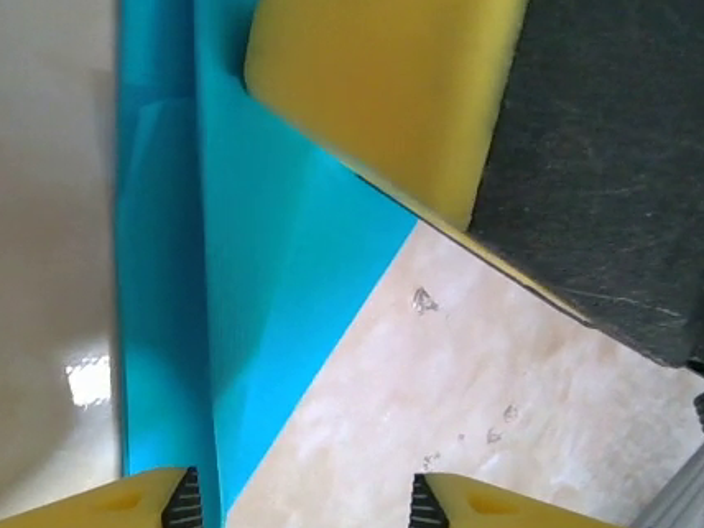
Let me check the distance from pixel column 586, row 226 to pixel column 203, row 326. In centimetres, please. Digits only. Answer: 6.4
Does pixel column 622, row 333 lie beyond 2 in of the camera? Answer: Yep.
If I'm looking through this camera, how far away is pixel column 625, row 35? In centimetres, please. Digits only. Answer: 7.2
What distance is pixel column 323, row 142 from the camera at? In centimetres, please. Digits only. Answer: 8.5
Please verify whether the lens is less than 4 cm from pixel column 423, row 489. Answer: Nope.
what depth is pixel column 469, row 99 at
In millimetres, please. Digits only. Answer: 72
